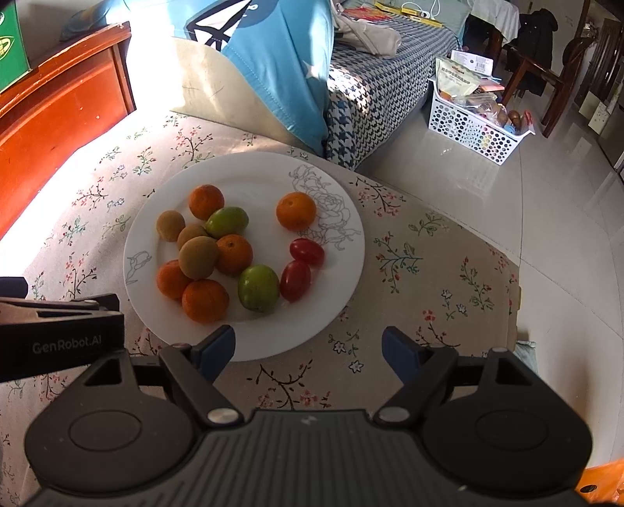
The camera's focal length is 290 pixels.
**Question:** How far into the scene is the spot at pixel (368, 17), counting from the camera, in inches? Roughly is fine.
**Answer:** Somewhere near 33 in.

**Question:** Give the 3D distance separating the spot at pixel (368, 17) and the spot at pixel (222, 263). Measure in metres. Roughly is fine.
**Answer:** 1.19 m or so.

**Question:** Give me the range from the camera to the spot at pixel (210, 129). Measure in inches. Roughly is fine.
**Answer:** It's roughly 12 in from the lens.

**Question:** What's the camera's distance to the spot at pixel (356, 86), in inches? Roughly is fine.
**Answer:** 16 in or so.

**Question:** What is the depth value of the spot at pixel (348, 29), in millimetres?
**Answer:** Its depth is about 370 mm.

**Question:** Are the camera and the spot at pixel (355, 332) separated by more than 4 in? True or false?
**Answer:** true

